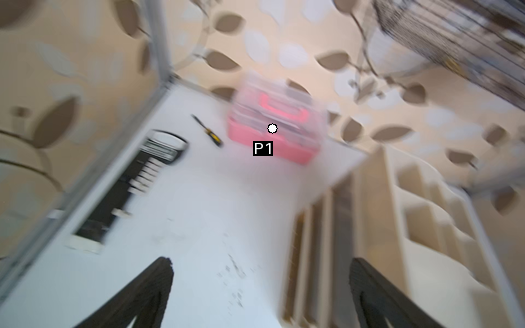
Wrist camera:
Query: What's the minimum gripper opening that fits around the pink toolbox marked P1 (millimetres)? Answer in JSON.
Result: {"estimate_mm": 257}
